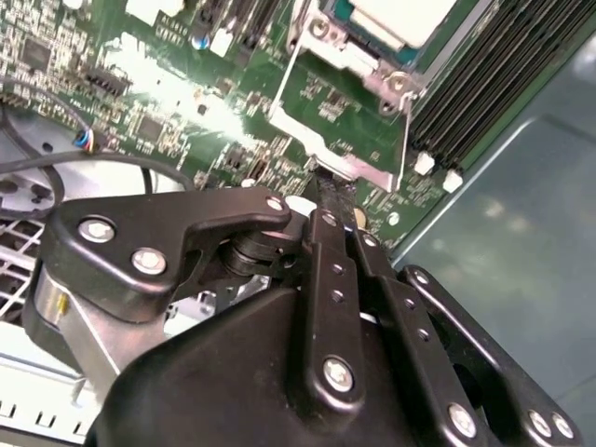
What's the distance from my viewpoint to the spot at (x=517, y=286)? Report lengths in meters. ~0.155 meters
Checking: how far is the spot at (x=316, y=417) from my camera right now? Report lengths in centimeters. ~5.8 centimeters
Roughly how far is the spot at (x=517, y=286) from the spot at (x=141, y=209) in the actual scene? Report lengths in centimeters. ~15.0 centimeters
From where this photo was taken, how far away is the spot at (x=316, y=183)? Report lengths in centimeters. ~15.7 centimeters
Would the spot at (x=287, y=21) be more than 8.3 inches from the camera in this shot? no
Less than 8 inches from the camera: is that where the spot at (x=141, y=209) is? yes
